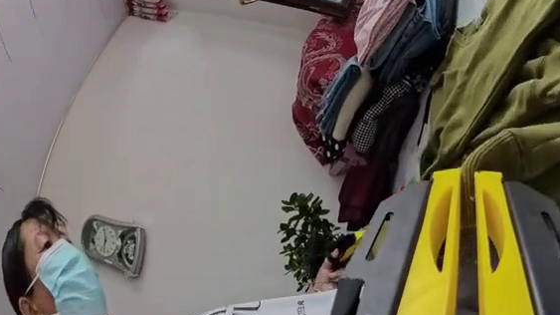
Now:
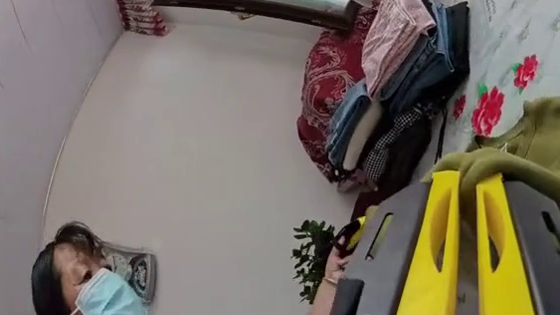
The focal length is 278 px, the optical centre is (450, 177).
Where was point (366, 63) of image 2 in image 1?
[358, 35]
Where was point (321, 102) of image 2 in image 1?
[315, 82]
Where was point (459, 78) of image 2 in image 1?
[445, 46]
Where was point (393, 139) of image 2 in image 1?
[382, 110]
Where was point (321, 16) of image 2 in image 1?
[320, 3]
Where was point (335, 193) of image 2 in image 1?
[326, 175]
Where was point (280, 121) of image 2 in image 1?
[274, 104]
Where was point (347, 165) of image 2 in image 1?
[336, 135]
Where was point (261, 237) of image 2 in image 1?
[249, 217]
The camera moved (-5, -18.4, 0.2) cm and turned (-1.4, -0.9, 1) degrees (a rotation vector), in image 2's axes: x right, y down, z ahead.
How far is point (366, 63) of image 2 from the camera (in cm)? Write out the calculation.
In image 1: (358, 35)
Lens distortion: too large to triangulate
Depth by eye ≈ 123.8 cm
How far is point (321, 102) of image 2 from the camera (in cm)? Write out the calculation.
In image 1: (315, 82)
Lens distortion: too large to triangulate
Depth by eye ≈ 187.8 cm
